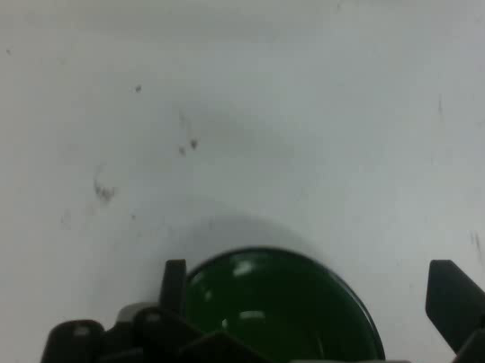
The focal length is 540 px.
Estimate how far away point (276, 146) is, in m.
0.439
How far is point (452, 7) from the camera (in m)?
0.478
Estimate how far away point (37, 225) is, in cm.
42.0
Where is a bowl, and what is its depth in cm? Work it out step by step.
Location: (278, 302)
Endpoints: (196, 269), (382, 346)
Size in the image = √((382 − 196)² + (346 − 269)²) = 201 px
Actual size ≈ 13.5 cm
Depth = focal length × actual size / size in the image = 540 × 13.5 / 201 = 36.3 cm
